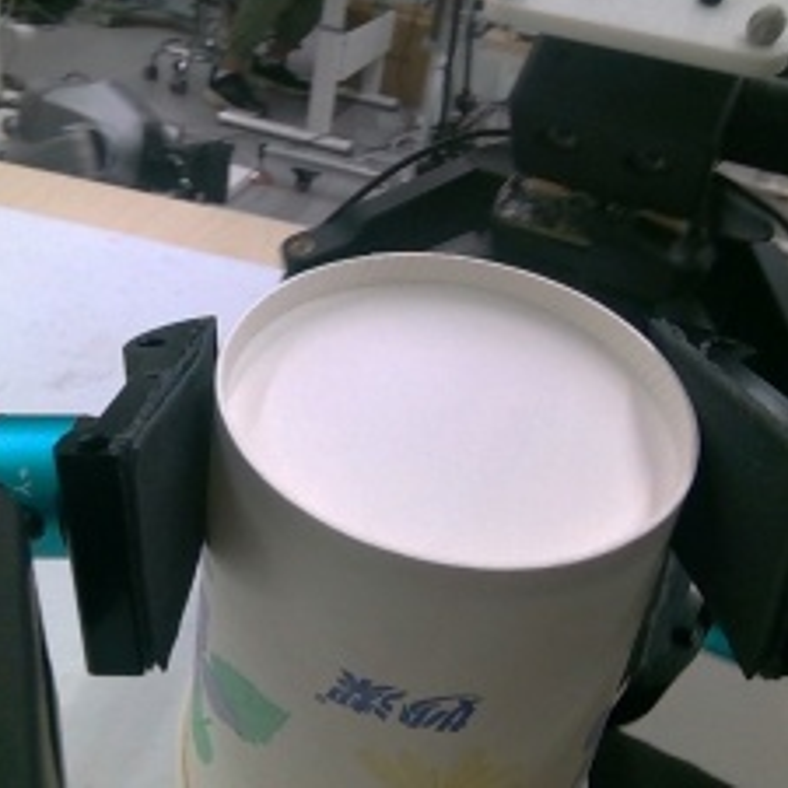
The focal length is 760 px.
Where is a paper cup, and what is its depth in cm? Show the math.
Position in the image: (457, 446)
Opposite edges: (212, 511), (665, 554)
Size in pixels = sqrt((665 - 212)^2 + (554 - 511)^2) = 455 px
Real size: about 4.9 cm
Distance = focal length * real size / size in pixels = 760 * 4.9 / 455 = 8.2 cm
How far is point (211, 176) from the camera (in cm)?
193.4
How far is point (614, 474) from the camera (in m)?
0.084
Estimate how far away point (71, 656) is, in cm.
24.4
